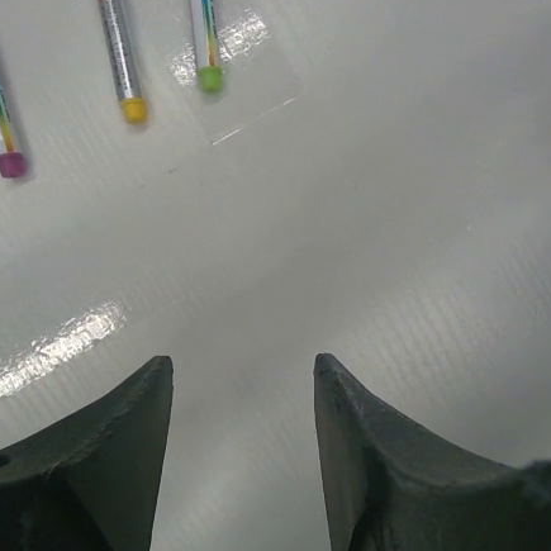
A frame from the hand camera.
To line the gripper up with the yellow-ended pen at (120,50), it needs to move 51 millimeters to the left.
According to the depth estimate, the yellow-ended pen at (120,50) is 197 millimeters from the camera.
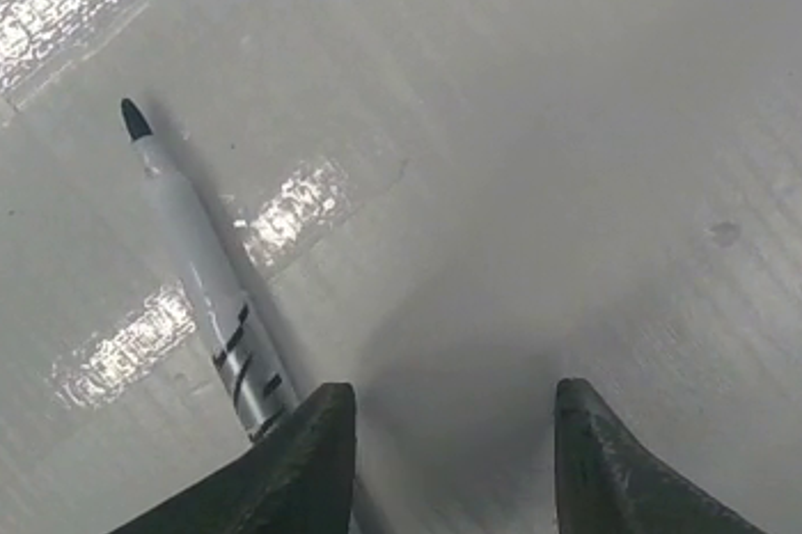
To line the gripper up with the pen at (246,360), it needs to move 37 millimeters to the left.
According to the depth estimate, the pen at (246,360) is 155 millimeters from the camera.
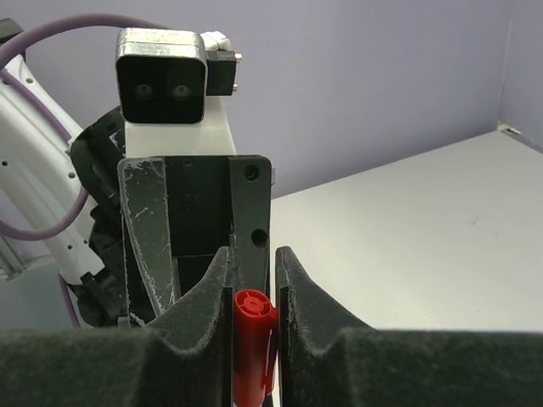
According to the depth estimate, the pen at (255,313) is 109 millimeters from the camera.
